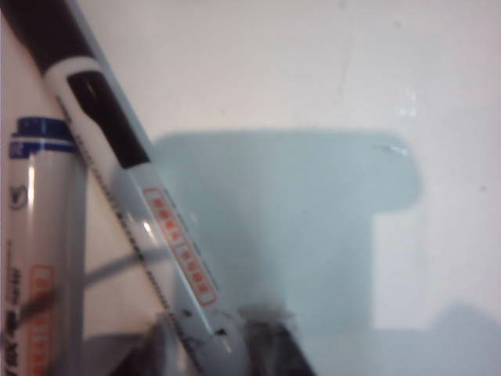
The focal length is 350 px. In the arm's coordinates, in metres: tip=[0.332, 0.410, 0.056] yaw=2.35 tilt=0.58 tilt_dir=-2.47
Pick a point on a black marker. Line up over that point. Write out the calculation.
Black marker: at (124, 157)
Going straight down, the gripper lands at: (221, 325)
Gap right in the image: about -0.026 m
Gap up in the image: about 0.044 m
Image right, in the arm's axes = (cos(yaw), sin(yaw)) = (cos(2.35), sin(2.35)) = (-0.703, 0.711)
Image up, in the arm's axes = (-sin(yaw), cos(yaw)) = (-0.711, -0.703)
Move = gap right * image right + gap up * image up = -0.026 * (-0.703, 0.711) + 0.044 * (-0.711, -0.703) = (-0.013, -0.049) m
Goal = tip + move = (0.332, 0.410) + (-0.013, -0.049) = (0.319, 0.361) m
Distance to move = sqrt((-0.013)^2 + (-0.049)^2) = 0.051 m
Lined up to begin with (within 0.02 m)? 0.051 >= 0.02, so no
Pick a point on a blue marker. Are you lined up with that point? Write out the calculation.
Blue marker: at (40, 234)
Going straight down, the gripper lands at: (221, 325)
Gap right in the image: about -0.047 m
Gap up in the image: about 0.024 m
Image right, in the arm's axes = (cos(yaw), sin(yaw)) = (cos(2.35), sin(2.35)) = (-0.703, 0.711)
Image up, in the arm's axes = (-sin(yaw), cos(yaw)) = (-0.711, -0.703)
Move = gap right * image right + gap up * image up = -0.047 * (-0.703, 0.711) + 0.024 * (-0.711, -0.703) = (0.016, -0.050) m
Goal = tip + move = (0.332, 0.410) + (0.016, -0.050) = (0.348, 0.360) m
Distance to move = sqrt(0.016^2 + (-0.050)^2) = 0.052 m
Lined up (within 0.02 m)? 0.052 >= 0.02, so no
